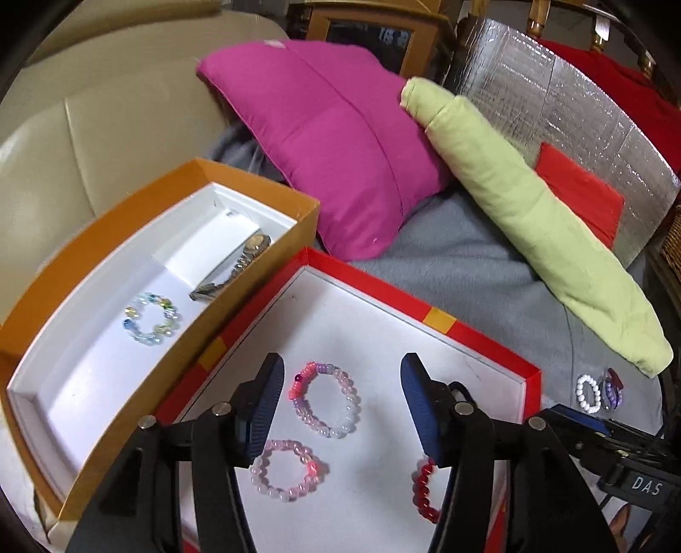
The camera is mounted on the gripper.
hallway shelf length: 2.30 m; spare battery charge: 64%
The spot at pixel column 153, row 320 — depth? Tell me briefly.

Depth: 18.7 centimeters.

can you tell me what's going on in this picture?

a black two-fingered gripper is over a red-rimmed white box holding beaded bracelets, next to an orange-brown box with another bracelet and a watch, with colorful cushions on a grey cloth behind them.

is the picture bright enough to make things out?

yes, it's lit well enough to see the objects clearly.

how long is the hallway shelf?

2.30 m

